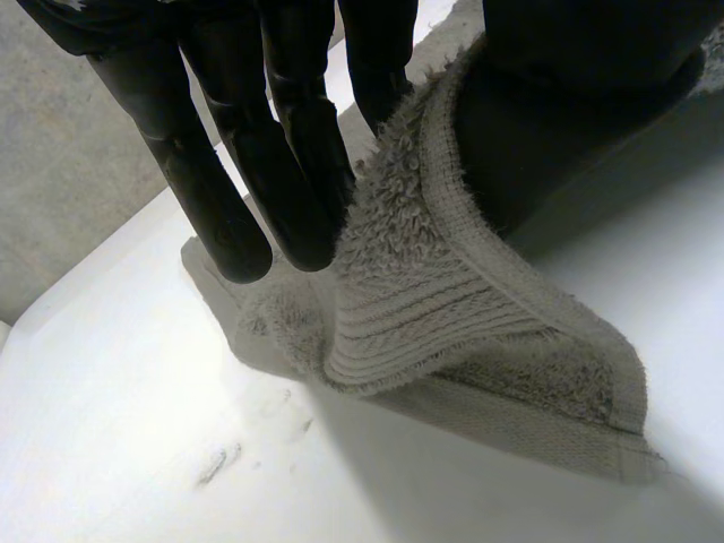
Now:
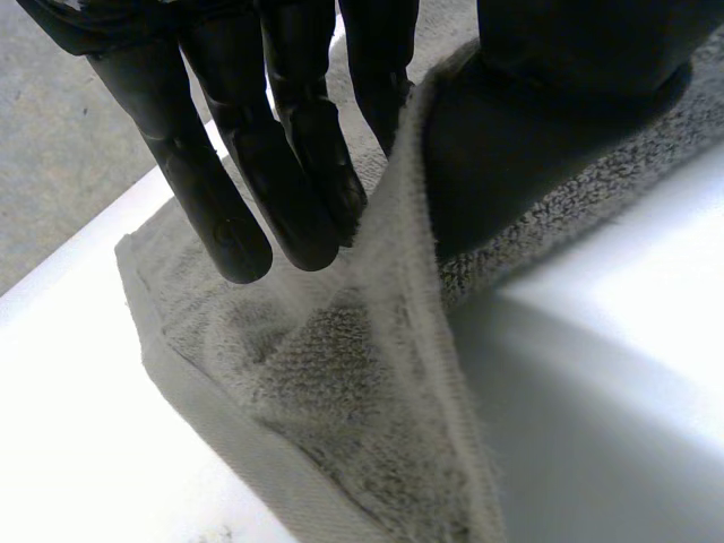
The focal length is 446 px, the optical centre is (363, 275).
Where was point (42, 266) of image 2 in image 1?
[106, 244]
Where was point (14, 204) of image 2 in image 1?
[84, 190]
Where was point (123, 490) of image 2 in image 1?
[173, 421]
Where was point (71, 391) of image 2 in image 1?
[135, 351]
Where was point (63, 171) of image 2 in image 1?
[124, 162]
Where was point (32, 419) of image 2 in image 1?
[106, 370]
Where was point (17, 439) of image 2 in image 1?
[97, 384]
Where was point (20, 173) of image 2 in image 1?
[90, 164]
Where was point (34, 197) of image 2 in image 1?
[100, 184]
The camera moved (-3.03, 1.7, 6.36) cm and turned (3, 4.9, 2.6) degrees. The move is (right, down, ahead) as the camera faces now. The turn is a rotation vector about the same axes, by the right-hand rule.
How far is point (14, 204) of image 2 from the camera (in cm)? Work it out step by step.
Same point in image 1: (84, 190)
Lens distortion: small
Without the rotation = (84, 190) rotated by (-3, -4.9, -2.6) degrees = (27, 224)
Disparity in y = 224 - 204 = 20 px
Pixels from centre = 224 - 275 = -51 px
Depth = (focal length × move down - pixels from centre × move ahead) / disparity = (446 × 1.7 - (-51) × 6.36) / 20 = (758.2 - (-324.36)) / 20 = 1082.56 / 20 = 54.1 cm
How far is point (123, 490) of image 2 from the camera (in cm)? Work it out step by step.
Same point in image 1: (173, 421)
Lens distortion: small
Without the rotation = (173, 421) rotated by (-3, -4.9, -2.6) degrees = (130, 464)
Disparity in y = 464 - 490 = -26 px
Pixels from centre = 464 - 275 = 189 px
Depth = (focal length × move down - pixels from centre × move ahead) / disparity = (446 × 1.7 - 189 × 6.36) / (-26) = (758.2 - 1202.04) / (-26) = -443.84 / (-26) = 17.1 cm
